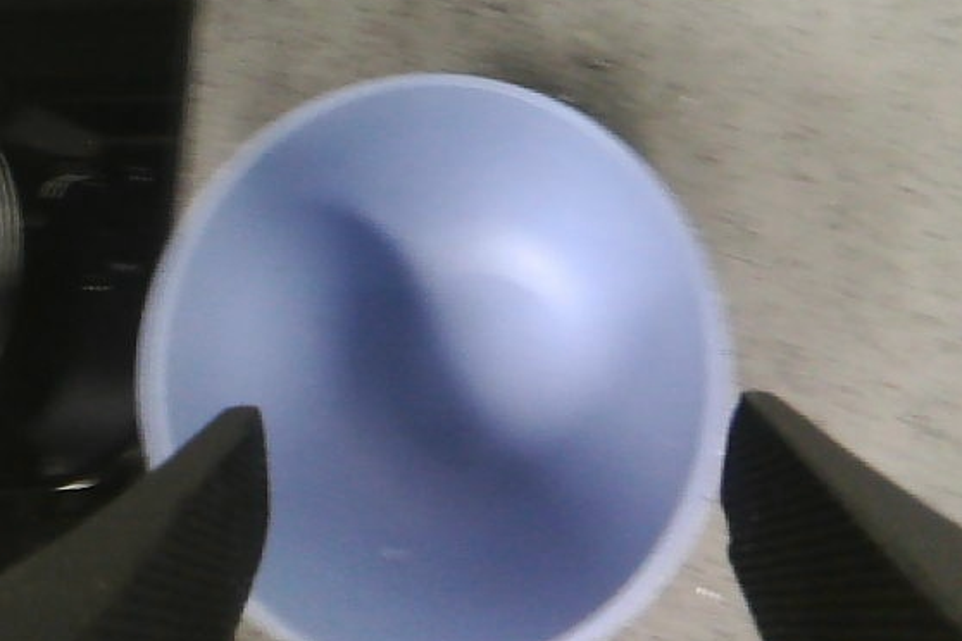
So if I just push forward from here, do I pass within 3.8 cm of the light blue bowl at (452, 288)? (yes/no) no
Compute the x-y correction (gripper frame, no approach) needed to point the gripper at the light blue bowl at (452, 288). 0.015 m to the left / 0.046 m down
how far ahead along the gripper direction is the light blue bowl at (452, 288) around 0.158 m
